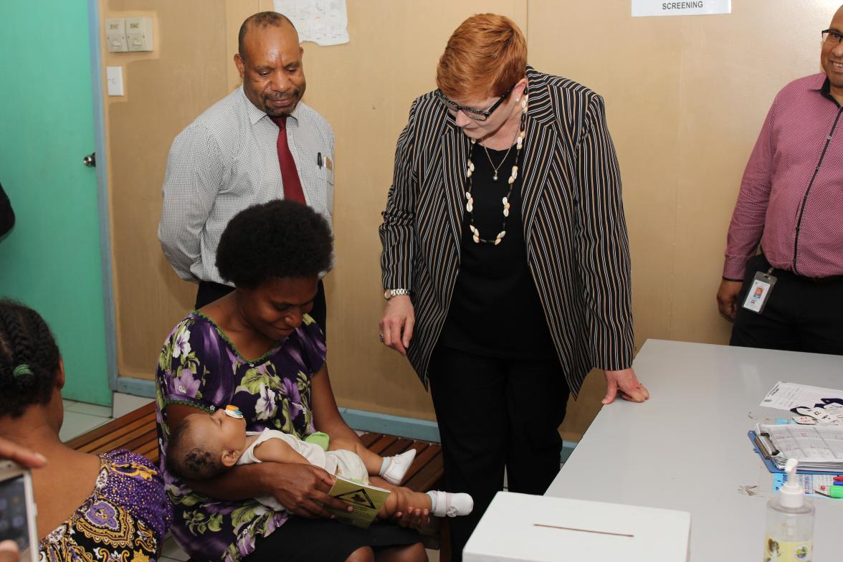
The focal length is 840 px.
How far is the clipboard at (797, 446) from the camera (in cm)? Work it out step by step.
Opposite edges: (748, 437), (842, 439)
True size: about 20.1 cm
Apparent size = sqrt((842 - 748)^2 + (439 - 437)^2) = 94 px
Depth = focal length * true size / apparent size = 840 * 20.1 / 94 = 179.6 cm
